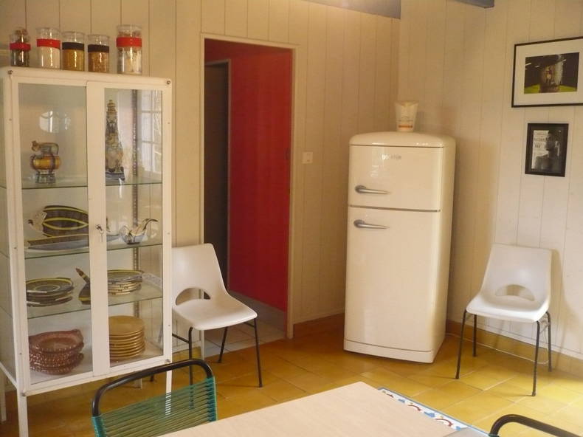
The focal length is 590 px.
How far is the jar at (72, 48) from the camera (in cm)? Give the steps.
Edge pixels: (73, 31), (73, 70)
True size ≈ 18.0 cm
Apparent size = 70 - 31 = 39 px
Distance = focal length · true size / apparent size = 590 · 18.0 / 39 = 272.3 cm
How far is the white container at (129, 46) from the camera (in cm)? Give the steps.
Edge pixels: (129, 24), (129, 74)
True size ≈ 23.6 cm
Apparent size = 74 - 24 = 50 px
Distance = focal length · true size / apparent size = 590 · 23.6 / 50 = 278.5 cm
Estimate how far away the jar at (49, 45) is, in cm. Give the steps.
Edge pixels: (48, 27), (48, 68)
True size ≈ 18.1 cm
Apparent size = 68 - 27 = 41 px
Distance = focal length · true size / apparent size = 590 · 18.1 / 41 = 260.5 cm
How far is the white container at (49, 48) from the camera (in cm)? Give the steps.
Edge pixels: (48, 27), (48, 68)
True size ≈ 18.0 cm
Apparent size = 68 - 27 = 41 px
Distance = focal length · true size / apparent size = 590 · 18.0 / 41 = 259.0 cm
